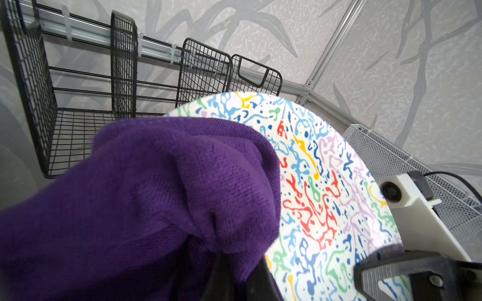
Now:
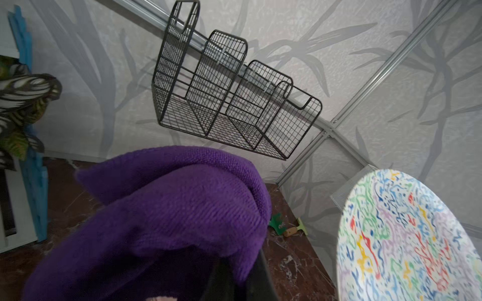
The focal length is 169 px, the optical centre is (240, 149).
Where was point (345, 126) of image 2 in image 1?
[321, 84]
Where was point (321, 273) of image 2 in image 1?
hidden
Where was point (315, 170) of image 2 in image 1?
hidden
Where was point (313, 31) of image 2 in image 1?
out of view
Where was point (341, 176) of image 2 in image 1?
hidden
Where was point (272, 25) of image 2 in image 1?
out of view
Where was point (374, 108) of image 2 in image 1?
[349, 57]
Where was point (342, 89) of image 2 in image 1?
[310, 44]
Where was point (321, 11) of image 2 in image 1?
out of view
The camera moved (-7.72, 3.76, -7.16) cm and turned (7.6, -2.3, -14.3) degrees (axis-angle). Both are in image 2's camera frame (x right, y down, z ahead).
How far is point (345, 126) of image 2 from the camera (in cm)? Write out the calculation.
Match in image 1: (321, 84)
Lens distortion: small
With the camera's turn undone = (321, 84) rotated by (-7.6, 2.3, 14.3) degrees = (337, 129)
Disparity in x = 337 - 345 = -8 px, too small to triangulate
Estimated depth: about 77.5 cm
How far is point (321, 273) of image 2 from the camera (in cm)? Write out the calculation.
Match in image 1: hidden, so can't triangulate
Estimated depth: about 64.4 cm
